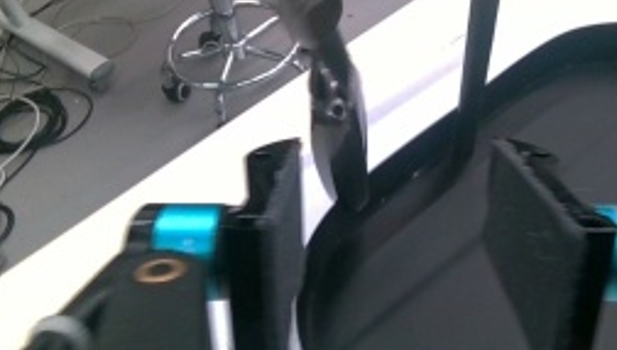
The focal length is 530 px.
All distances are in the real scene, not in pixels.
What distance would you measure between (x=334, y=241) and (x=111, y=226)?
143 mm

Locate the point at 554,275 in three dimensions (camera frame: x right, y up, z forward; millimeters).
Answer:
(39, -16, 81)

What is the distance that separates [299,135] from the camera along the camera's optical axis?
351 mm

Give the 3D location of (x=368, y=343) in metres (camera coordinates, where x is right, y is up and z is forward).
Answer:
(0.027, -0.076, 0.238)

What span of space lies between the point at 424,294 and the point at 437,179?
6.8 centimetres

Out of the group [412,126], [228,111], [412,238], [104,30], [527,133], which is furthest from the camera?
[104,30]

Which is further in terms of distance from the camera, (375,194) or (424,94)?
(424,94)

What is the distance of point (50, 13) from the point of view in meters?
1.683

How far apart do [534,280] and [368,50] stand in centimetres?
33.1

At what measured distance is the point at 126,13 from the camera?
5.362 feet

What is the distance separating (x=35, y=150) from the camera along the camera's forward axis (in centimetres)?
130.3

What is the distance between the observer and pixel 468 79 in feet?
0.828

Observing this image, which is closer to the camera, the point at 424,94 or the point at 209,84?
the point at 424,94

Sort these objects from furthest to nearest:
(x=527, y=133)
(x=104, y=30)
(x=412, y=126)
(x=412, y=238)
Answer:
1. (x=104, y=30)
2. (x=412, y=126)
3. (x=527, y=133)
4. (x=412, y=238)

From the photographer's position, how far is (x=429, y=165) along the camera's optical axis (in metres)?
0.286

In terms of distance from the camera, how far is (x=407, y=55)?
387mm

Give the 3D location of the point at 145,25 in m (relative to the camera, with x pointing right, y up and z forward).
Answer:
(-0.466, 0.432, 1.578)

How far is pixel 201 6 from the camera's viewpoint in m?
1.610

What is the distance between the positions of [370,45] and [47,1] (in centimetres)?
164.7

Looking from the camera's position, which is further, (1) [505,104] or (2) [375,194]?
(1) [505,104]

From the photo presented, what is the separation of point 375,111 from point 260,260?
0.279 metres

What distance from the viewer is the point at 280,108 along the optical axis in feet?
1.227

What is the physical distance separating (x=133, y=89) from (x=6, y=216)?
0.427m
